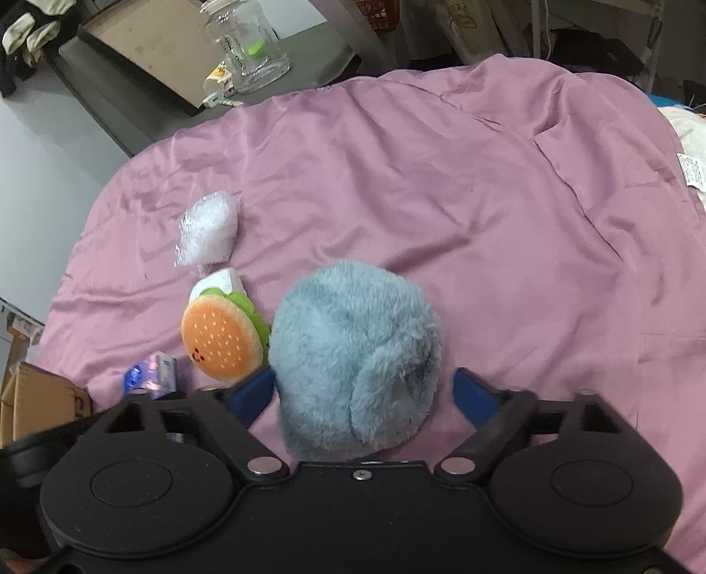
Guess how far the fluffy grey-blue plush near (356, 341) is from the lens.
4.6 inches
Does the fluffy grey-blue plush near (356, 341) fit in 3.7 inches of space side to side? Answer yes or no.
Yes
